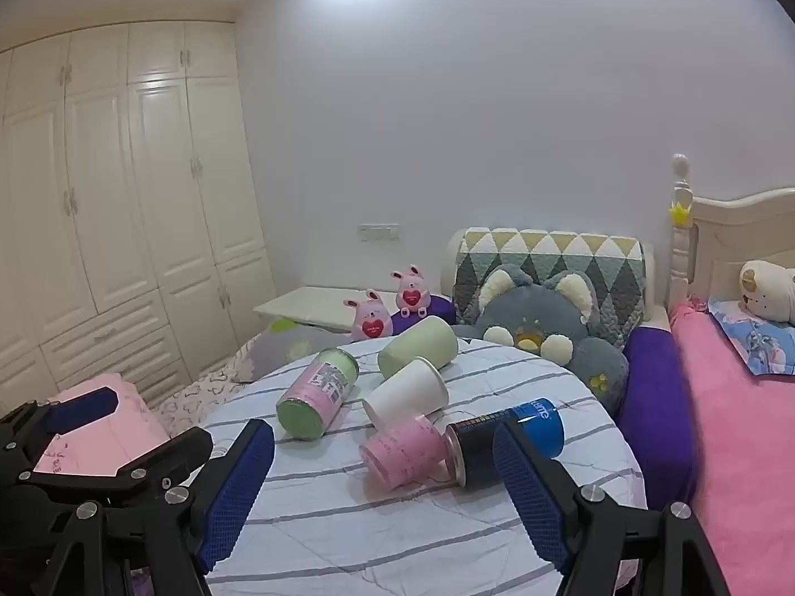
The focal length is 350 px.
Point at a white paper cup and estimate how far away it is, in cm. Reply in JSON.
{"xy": [417, 390], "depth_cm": 39.2}
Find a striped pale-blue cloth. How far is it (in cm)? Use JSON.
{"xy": [349, 580], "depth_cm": 23.0}
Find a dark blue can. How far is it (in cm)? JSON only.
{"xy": [470, 438], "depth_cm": 29.4}
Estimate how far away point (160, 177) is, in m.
1.508
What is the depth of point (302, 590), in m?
0.221
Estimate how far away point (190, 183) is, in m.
1.673
